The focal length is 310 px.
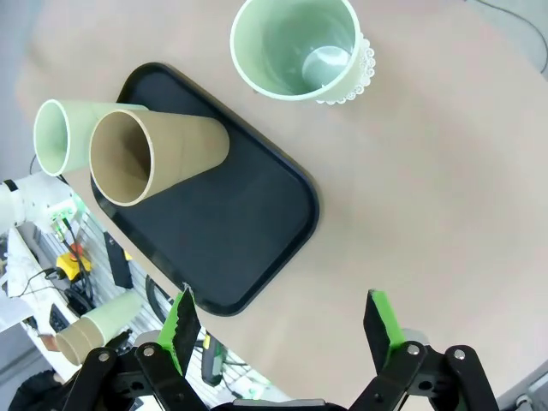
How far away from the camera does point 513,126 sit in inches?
10.46

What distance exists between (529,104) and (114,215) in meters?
0.609

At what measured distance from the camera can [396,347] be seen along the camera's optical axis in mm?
93

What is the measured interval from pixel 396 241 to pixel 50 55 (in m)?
0.708

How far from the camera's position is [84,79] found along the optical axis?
429 mm

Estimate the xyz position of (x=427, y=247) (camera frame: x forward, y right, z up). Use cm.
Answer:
(33.7, 17.5, -4.0)

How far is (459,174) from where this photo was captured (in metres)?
0.303

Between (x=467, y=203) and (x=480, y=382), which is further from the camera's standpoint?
(x=467, y=203)

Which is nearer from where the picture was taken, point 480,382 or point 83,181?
point 480,382

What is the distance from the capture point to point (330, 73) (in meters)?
0.315

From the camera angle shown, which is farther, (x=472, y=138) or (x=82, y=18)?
(x=82, y=18)

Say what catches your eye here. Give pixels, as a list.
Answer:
- white lacy paper doily (365, 66)

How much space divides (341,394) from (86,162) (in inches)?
19.50

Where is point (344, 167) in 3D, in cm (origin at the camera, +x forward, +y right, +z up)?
(34.4, 7.4, 5.3)

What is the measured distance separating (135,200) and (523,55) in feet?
1.415

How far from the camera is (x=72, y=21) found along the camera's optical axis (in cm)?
41.0

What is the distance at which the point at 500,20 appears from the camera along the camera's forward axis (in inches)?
9.22

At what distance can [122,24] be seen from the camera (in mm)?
379
